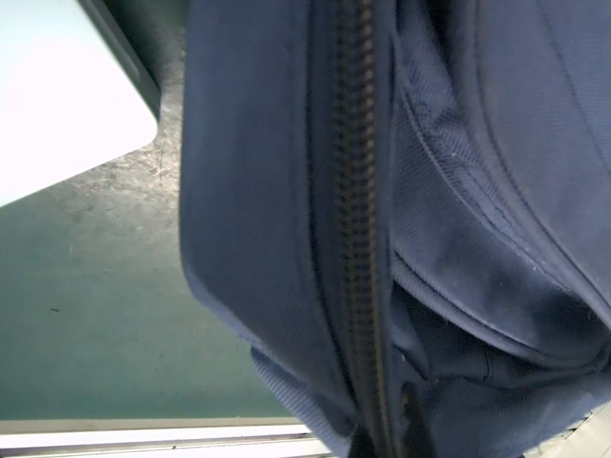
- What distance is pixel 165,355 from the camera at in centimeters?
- Roughly 22.0 centimetres from the viewpoint.
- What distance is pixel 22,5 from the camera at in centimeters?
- Roughly 10.4 centimetres from the viewpoint.
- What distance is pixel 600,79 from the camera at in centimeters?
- Roughly 7.0 centimetres from the viewpoint.
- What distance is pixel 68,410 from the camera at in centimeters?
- Roughly 22.4 centimetres from the viewpoint.
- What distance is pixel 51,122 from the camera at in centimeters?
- Roughly 12.6 centimetres from the viewpoint.
